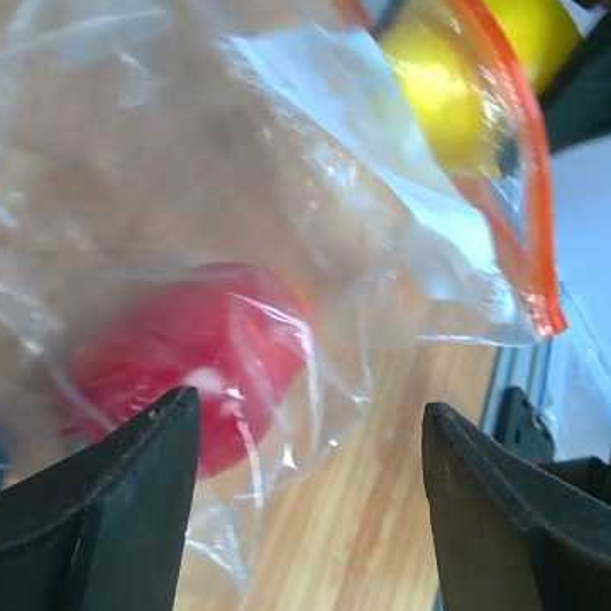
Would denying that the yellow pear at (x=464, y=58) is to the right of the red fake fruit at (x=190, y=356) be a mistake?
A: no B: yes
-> B
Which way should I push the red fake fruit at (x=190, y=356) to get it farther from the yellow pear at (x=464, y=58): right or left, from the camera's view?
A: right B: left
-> B
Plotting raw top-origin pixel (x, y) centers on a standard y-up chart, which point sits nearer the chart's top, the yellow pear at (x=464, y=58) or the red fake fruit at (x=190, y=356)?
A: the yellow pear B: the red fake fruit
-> B
